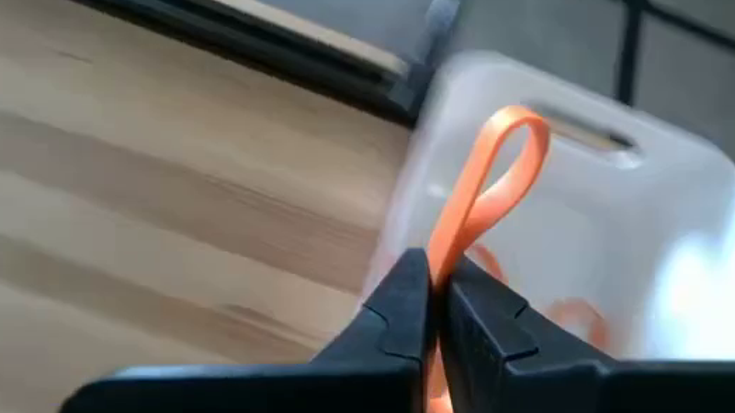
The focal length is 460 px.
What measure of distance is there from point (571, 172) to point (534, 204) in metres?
0.031

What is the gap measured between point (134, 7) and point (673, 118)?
5.384 ft

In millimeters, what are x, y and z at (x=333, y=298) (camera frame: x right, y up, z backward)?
(-16, -44, -219)

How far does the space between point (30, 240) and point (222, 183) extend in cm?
8.4

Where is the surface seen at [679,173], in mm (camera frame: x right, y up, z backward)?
(141, 15, -196)

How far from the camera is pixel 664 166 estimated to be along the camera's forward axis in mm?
198

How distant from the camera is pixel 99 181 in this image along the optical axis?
0.219 metres

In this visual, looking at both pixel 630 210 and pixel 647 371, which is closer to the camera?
pixel 647 371

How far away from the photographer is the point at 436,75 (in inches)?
8.95

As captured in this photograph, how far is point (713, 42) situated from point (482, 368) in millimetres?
2046

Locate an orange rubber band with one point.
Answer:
(493, 169)

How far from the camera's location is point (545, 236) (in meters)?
0.241

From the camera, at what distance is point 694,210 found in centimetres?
19.7

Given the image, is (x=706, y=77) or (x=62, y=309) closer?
(x=62, y=309)

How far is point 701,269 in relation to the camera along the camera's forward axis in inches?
7.49

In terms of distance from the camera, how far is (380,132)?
25.0cm

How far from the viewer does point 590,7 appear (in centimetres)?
150.3

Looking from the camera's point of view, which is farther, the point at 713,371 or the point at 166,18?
the point at 166,18
